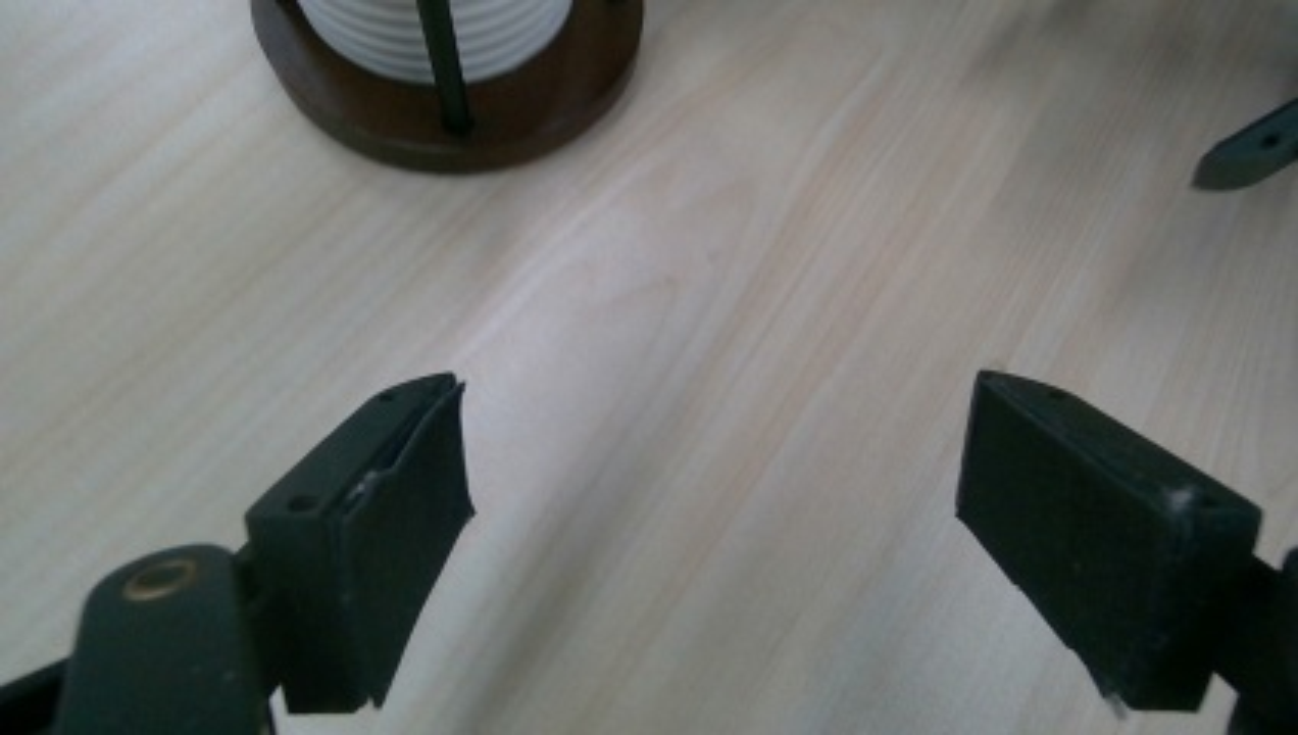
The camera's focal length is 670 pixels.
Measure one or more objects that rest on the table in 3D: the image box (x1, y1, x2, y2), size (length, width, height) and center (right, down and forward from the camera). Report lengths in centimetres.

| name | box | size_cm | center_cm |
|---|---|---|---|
| black plastic part | [245, 374, 475, 714] | [4.8, 1.8, 8.0] | [-4.1, 2.8, 11.4] |
| black plastic part | [958, 374, 1261, 710] | [4.6, 1.0, 9.4] | [5.8, 3.0, 11.9] |

